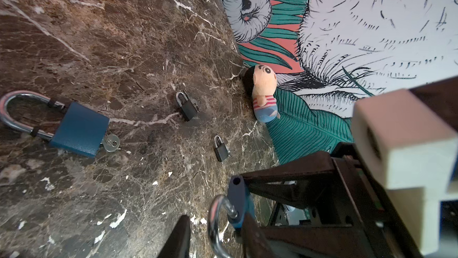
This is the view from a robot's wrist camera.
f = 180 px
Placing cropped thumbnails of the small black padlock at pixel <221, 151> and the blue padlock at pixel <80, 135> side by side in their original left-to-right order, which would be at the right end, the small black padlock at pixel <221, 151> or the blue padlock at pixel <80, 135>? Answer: the small black padlock
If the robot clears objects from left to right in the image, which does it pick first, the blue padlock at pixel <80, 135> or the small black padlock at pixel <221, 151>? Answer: the blue padlock
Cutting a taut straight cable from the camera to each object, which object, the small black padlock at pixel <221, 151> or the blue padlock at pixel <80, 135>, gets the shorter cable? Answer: the blue padlock
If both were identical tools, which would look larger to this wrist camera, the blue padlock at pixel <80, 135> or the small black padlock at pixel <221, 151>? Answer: the blue padlock
